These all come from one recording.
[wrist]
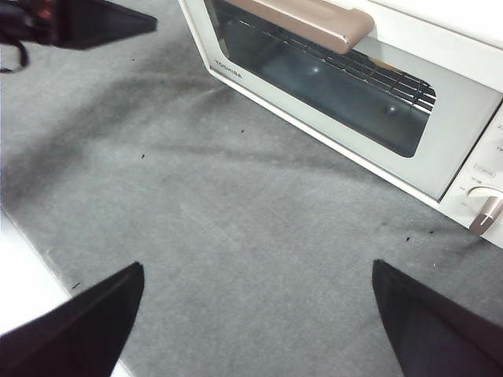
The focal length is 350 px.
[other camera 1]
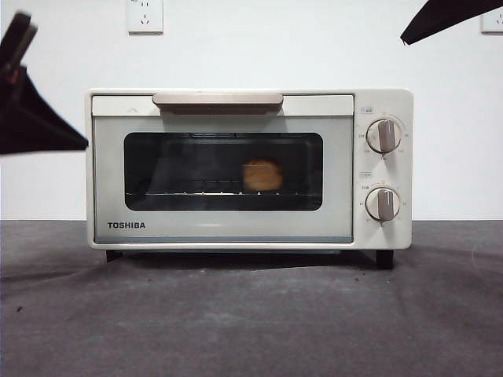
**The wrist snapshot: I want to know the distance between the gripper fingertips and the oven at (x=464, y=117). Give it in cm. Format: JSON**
{"answer_cm": 17.5}

